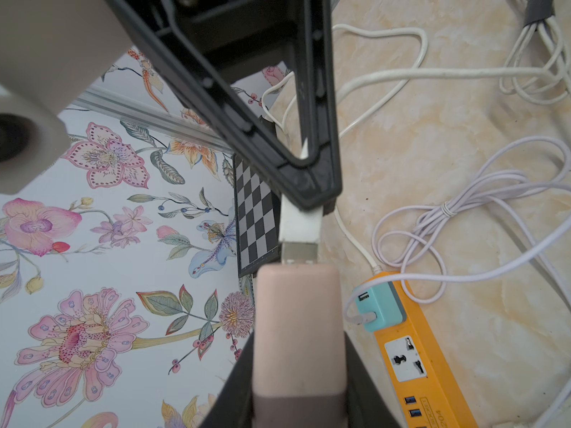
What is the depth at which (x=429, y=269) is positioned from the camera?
0.254m

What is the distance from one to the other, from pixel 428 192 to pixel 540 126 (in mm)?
105

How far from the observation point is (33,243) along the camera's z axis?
0.422m

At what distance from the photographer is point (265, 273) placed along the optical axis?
7.1 centimetres

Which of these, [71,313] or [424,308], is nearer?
[424,308]

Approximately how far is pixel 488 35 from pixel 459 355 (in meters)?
0.306

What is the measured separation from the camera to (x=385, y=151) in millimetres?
317

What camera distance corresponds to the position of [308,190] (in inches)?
2.78

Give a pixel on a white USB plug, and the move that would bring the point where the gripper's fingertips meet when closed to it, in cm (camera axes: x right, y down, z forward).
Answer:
(301,222), offset (-0.1, -4.6, -2.3)

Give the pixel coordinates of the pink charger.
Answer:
(297,327)

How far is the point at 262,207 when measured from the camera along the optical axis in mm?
500

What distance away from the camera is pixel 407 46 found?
311 mm

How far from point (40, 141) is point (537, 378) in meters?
0.330

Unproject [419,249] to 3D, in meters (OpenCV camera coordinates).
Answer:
(0.153, 0.038, 0.266)

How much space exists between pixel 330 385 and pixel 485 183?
0.726 ft

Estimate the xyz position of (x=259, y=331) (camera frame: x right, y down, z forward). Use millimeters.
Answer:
(-7, 30, 66)

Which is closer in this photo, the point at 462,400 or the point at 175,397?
the point at 462,400

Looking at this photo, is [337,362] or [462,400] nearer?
[337,362]

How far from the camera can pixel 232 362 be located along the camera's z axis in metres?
0.491
